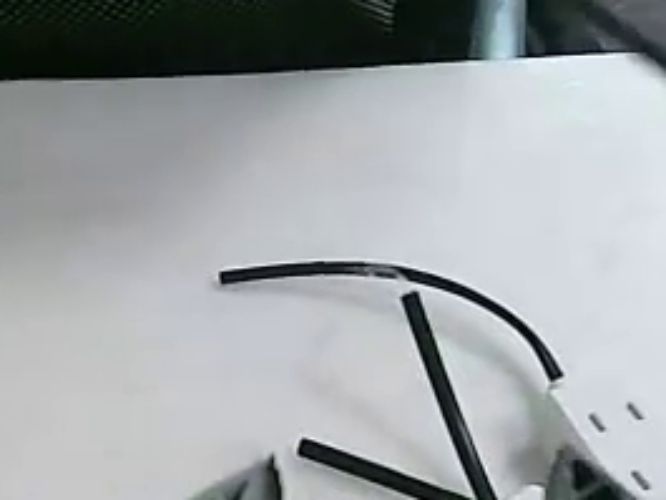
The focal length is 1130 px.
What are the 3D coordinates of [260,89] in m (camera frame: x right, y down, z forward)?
(-0.031, -0.068, 0.484)

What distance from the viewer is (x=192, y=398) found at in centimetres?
34.0

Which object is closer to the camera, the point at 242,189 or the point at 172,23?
the point at 242,189

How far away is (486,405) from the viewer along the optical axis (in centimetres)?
33.6

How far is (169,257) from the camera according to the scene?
15.50 inches

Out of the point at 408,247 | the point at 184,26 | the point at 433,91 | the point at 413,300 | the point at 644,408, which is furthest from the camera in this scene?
the point at 184,26

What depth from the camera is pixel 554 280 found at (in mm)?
382

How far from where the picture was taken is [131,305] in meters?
0.374

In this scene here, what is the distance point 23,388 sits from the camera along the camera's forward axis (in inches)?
13.55

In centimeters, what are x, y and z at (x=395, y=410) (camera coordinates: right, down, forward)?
(1.9, 4.8, 33.6)

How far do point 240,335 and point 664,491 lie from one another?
0.142m

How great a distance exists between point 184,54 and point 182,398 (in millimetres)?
242

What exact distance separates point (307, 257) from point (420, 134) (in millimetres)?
90

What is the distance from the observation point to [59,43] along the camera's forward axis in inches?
20.84

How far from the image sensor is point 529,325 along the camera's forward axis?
364 mm

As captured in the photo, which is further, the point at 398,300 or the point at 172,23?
the point at 172,23

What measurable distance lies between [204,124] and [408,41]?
138 mm
